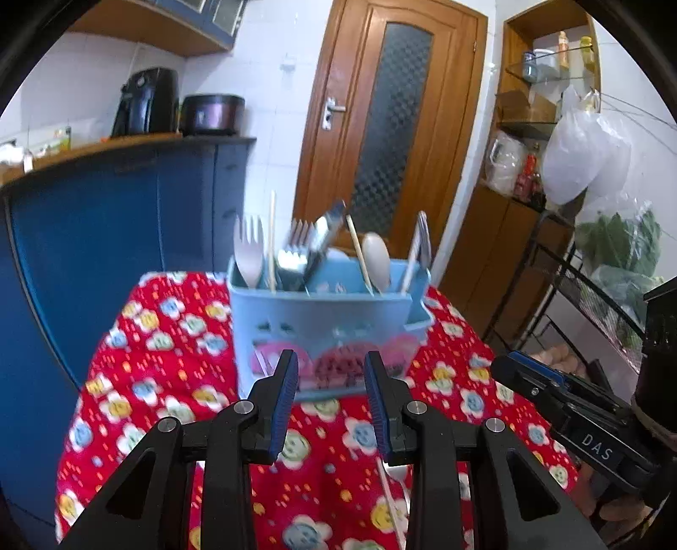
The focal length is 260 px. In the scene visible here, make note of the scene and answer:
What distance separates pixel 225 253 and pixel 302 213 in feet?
1.533

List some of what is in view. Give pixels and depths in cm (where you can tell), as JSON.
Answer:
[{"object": "wire rack", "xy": [593, 296]}, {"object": "blue counter cabinet", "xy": [105, 236]}, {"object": "wooden door", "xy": [389, 126], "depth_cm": 113.1}, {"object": "blue utensil caddy", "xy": [326, 321], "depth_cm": 19.7}]

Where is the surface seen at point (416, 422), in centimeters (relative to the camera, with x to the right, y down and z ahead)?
(2.5, 4.0, 6.9)

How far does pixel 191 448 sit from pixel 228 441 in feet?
0.050

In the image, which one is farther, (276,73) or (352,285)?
(276,73)

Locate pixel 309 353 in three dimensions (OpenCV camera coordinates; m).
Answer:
(-0.020, 0.052, 0.211)

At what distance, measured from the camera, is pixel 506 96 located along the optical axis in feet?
2.462

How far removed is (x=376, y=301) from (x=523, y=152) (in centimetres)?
121.7

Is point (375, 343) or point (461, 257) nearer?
point (375, 343)

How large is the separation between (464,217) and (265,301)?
52.40 inches

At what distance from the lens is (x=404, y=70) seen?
952mm

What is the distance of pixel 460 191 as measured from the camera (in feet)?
4.161

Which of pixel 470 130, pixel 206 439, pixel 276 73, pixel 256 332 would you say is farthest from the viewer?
pixel 470 130

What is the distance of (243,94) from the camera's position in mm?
1036

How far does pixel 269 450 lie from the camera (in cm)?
6.3

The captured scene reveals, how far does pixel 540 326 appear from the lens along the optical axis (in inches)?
21.48

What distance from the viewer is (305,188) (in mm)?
1313

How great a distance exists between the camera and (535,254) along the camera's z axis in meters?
0.386
